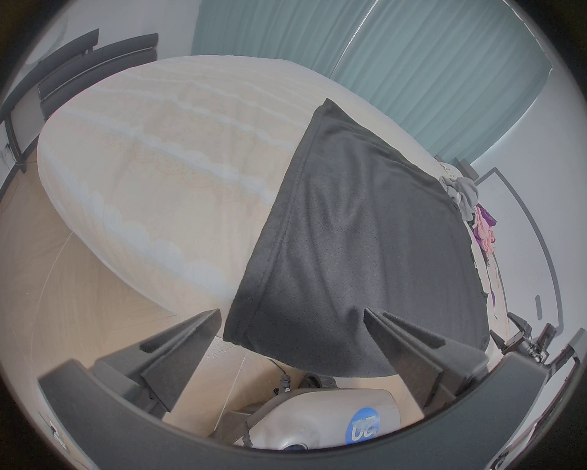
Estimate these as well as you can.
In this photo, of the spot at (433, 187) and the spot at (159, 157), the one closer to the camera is the spot at (159, 157).
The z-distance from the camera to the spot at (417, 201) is 240 mm.
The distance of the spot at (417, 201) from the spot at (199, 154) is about 330 mm.
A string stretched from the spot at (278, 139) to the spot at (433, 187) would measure 441 mm.
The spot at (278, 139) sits 166 mm from the camera.
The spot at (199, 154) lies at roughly 116 mm from the camera.
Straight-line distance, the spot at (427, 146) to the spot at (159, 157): 2062 mm.
